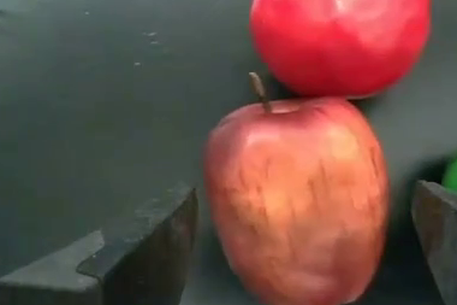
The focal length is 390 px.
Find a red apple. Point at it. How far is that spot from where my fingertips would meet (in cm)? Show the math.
Where the fingertips would meet: pixel (307, 197), depth ~ 11.0 cm
Red apple: pixel (296, 175), depth ~ 11.4 cm
Forward = object depth - fingertip depth = 11.4 - 11.0 = 0.4 cm
Right of the fingertips ~ -0.3 cm
Down from the fingertips ~ -0.6 cm
Distance = sqrt(forward**2 + right**2 + down**2) = sqrt(0.4**2 + (-0.3)**2 + (-0.6)**2) = 0.8 cm
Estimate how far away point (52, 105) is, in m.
0.190
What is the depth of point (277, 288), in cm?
11.7
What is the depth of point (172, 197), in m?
0.094
